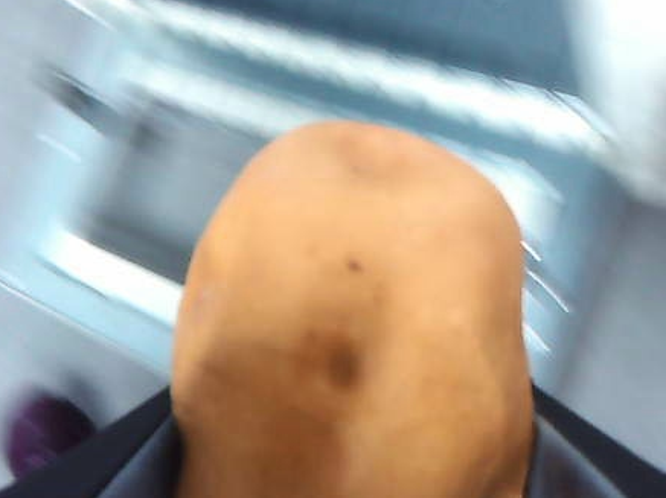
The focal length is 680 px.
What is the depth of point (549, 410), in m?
0.12
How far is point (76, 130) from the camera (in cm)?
39.0
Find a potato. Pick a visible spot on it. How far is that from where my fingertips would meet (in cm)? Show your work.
Where the fingertips would meet: pixel (360, 393), depth: about 13.4 cm
Potato: pixel (354, 393), depth: about 8.9 cm
Ahead = object depth - fingertip depth = 8.9 - 13.4 = -4.5 cm
Right of the fingertips: about -0.1 cm
Down from the fingertips: about -0.9 cm
Total distance = sqrt(ahead^2 + right^2 + down^2) = sqrt((-4.5)^2 + (-0.1)^2 + (-0.9)^2) = 4.6 cm
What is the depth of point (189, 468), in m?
0.11
